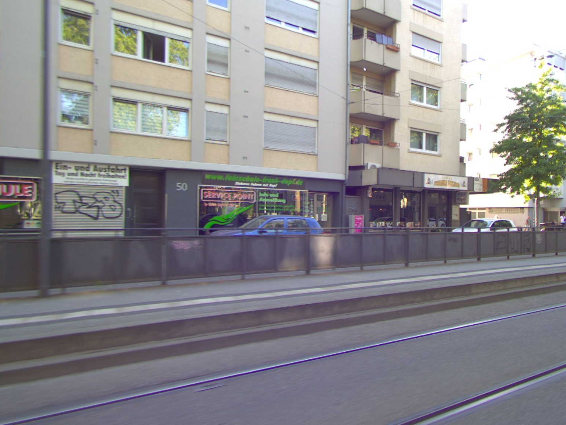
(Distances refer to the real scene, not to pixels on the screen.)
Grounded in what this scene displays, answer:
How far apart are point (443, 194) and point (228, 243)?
1965cm

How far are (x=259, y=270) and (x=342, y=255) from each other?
1.99 metres

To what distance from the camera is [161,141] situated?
49.2 feet

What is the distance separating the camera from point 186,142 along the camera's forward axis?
15.4 meters

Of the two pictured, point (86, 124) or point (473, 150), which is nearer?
point (86, 124)

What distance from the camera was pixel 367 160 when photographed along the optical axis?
18933mm

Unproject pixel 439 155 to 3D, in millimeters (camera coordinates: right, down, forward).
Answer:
(9800, -3426, 21869)

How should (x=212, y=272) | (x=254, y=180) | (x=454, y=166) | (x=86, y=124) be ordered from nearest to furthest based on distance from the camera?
(x=212, y=272) < (x=86, y=124) < (x=254, y=180) < (x=454, y=166)

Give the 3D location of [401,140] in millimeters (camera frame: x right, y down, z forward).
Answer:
(6850, -3984, 20455)

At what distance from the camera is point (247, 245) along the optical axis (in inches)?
277

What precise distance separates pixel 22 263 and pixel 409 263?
776 centimetres

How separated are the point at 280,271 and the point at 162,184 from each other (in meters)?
9.13

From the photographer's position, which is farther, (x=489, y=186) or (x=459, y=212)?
(x=459, y=212)

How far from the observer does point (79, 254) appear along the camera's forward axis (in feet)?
19.4

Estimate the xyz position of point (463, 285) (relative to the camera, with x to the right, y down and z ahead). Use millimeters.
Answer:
(3253, 1255, 6269)

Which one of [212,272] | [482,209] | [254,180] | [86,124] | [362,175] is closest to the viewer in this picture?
[212,272]

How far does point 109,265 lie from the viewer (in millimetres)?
6089

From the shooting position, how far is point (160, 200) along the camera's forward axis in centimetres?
1616

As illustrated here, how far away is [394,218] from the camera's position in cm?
2024

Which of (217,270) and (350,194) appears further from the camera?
(350,194)

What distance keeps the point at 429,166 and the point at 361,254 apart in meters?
15.5

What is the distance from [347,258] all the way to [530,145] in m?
17.3

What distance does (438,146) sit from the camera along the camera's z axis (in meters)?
21.8
